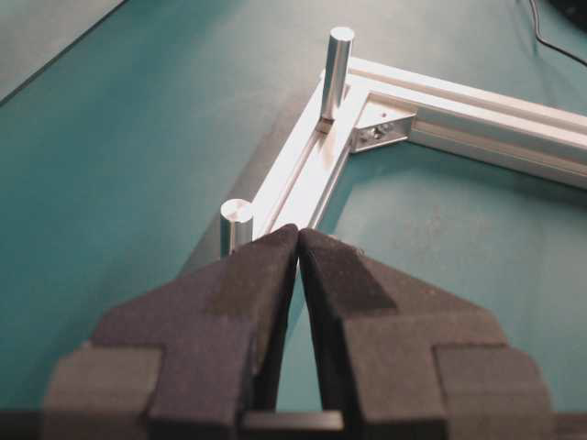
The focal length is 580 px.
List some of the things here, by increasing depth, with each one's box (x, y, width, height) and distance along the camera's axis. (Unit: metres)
silver metal cylinder: [220, 199, 33, 58], 0.200 m
silver metal cylinder: [321, 27, 33, 93], 0.291 m
metal corner bracket: [251, 33, 336, 206], 0.339 m

